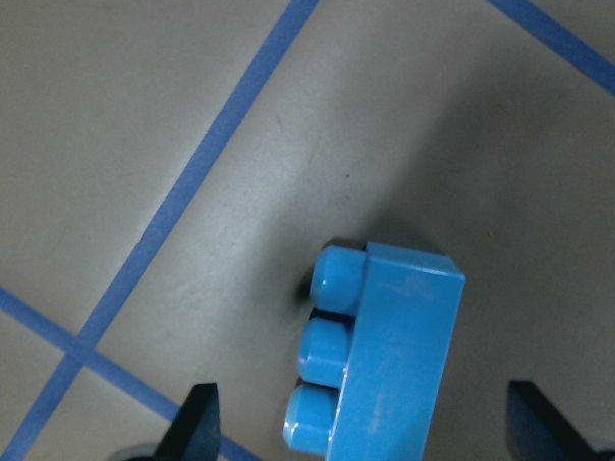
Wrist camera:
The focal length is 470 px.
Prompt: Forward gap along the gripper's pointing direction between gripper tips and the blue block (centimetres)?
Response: 2.6

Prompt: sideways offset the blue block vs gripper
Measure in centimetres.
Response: 0.5 to the right

